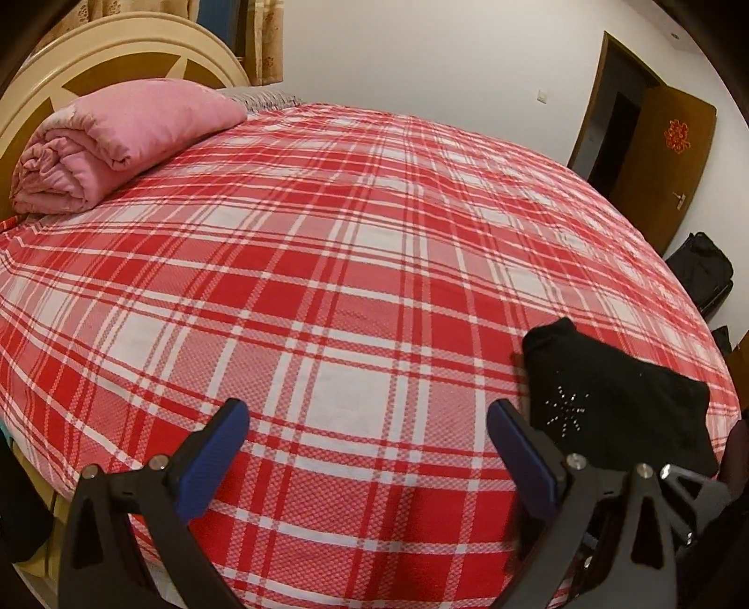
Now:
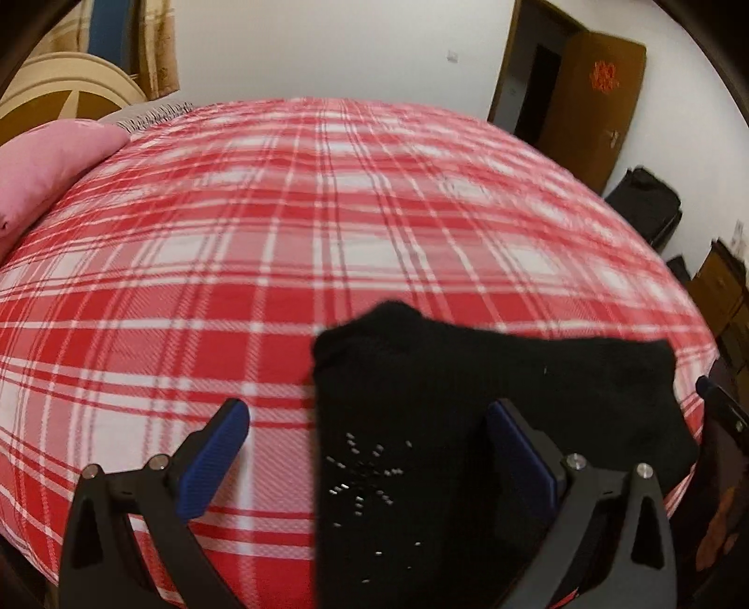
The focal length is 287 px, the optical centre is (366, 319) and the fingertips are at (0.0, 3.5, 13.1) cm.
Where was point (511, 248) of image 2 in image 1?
[609, 298]
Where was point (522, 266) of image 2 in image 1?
[617, 313]
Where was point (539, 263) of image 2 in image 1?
[626, 313]
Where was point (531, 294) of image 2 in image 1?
[623, 335]
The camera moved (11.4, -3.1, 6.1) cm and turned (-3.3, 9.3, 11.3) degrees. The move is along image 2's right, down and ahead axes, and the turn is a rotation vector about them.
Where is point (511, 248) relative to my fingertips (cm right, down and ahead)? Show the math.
Same point in image 1: (609, 298)
Lens distortion: too large to triangulate
Depth by eye ≈ 27.4 cm
Right of the camera ≈ 15.6 cm
Down from the camera ≈ -7.6 cm
Offset = (right, down, depth) - fingertips = (15.6, -7.6, 27.4) - (0.0, 3.5, 13.1) = (15.6, -11.1, 14.3) cm
If I closed now, would that point be between the fingertips? no
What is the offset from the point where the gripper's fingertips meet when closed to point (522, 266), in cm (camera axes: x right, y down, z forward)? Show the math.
Same point in image 1: (617, 313)
Lens distortion: too large to triangulate
Depth by eye ≈ 25.4 cm
Right of the camera ≈ 15.7 cm
Down from the camera ≈ -5.4 cm
Offset = (right, down, depth) - fingertips = (15.7, -5.4, 25.4) - (0.0, 3.5, 13.1) = (15.7, -8.9, 12.3) cm
If I closed now, would that point be between the fingertips? no
